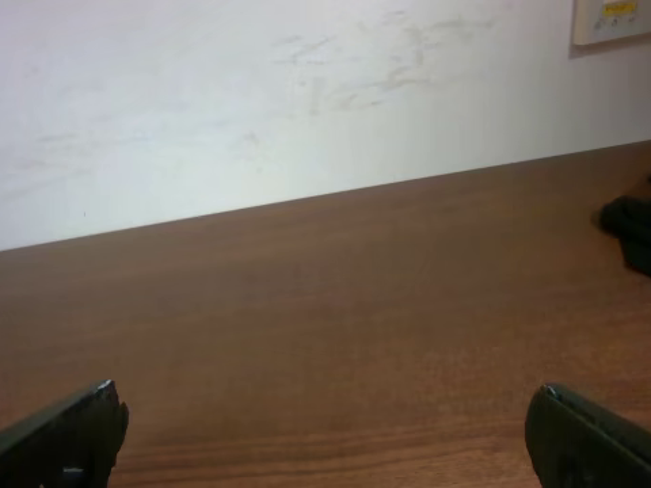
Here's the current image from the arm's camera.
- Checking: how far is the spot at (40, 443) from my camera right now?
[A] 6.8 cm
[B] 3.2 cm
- [A] 6.8 cm
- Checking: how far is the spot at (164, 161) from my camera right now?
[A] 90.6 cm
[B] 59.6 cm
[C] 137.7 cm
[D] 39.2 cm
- [B] 59.6 cm
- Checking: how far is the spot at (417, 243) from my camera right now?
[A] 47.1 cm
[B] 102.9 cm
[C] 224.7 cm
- [A] 47.1 cm
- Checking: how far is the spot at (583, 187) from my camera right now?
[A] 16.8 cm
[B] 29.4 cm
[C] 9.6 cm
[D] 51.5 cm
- [D] 51.5 cm
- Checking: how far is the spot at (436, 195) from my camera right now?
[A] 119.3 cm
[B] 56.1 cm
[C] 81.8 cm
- [B] 56.1 cm
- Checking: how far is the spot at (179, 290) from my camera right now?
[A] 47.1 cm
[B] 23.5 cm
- [A] 47.1 cm
